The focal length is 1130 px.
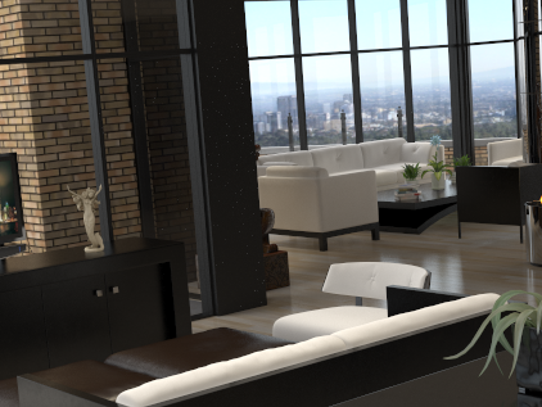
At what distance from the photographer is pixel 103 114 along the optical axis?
811cm

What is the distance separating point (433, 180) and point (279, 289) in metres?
4.16

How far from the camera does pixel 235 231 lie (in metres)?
8.78

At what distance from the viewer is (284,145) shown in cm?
1439

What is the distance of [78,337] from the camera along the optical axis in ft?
23.8

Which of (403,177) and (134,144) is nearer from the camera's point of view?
(134,144)

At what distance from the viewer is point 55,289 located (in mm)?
7121

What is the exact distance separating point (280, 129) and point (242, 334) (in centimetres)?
861

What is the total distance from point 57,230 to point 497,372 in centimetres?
564

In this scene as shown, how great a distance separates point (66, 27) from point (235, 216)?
1955 mm

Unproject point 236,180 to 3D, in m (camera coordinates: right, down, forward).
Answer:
(-0.26, -0.18, 8.78)

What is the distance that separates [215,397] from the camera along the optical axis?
151 inches

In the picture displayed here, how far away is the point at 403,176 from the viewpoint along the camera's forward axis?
42.9ft

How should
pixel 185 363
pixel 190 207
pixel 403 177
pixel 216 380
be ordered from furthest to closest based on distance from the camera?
1. pixel 403 177
2. pixel 190 207
3. pixel 185 363
4. pixel 216 380

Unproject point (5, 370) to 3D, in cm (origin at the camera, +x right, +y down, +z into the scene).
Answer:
(-164, 103, 691)

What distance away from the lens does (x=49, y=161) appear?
25.7 ft

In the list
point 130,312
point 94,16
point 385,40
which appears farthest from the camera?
point 385,40

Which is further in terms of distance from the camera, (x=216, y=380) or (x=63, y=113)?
(x=63, y=113)

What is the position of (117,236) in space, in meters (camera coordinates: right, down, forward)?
(-1.12, 0.25, 8.22)

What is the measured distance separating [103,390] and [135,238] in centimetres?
307

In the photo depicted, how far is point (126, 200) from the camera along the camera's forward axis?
8261 mm

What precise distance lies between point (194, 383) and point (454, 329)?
1.26m

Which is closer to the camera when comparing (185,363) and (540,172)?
(185,363)
